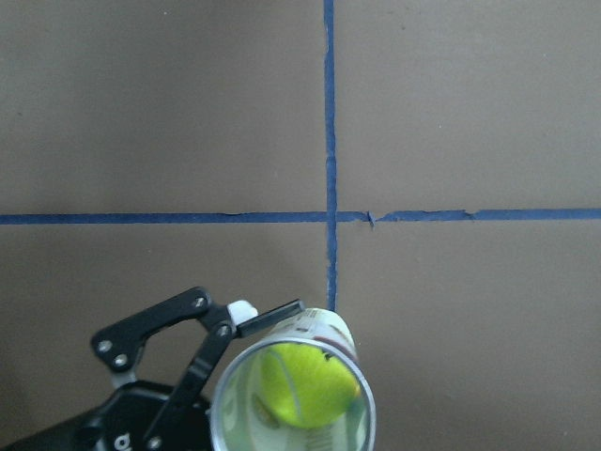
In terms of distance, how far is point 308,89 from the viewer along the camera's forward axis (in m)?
0.43

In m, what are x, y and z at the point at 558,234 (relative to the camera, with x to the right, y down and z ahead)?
(0.235, 0.010, 0.397)

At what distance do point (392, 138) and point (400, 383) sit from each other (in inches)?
8.98

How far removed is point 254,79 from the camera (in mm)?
433

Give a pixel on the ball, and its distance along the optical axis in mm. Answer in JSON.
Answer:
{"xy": [306, 383], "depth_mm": 238}

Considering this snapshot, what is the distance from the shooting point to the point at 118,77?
44.4 centimetres

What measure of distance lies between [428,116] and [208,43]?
0.23m

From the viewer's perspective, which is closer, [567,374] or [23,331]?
[567,374]

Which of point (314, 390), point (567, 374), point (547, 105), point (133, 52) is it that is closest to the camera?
point (314, 390)

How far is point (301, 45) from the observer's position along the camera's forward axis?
43.3 cm

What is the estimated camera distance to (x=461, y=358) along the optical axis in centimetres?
39.2

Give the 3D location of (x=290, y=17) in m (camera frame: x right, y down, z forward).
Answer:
(-0.011, -0.208, 0.437)

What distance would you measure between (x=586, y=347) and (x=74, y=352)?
1.556ft

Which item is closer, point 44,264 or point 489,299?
point 489,299

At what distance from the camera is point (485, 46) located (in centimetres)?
42.0

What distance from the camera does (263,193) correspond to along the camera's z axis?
1.382ft

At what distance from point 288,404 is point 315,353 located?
32 mm

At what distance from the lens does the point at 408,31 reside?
42.7 cm
